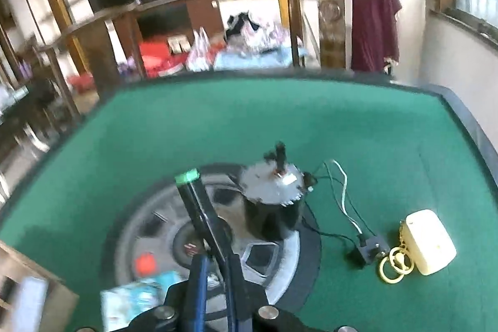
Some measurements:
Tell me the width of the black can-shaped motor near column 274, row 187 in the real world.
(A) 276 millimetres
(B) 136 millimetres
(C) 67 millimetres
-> C
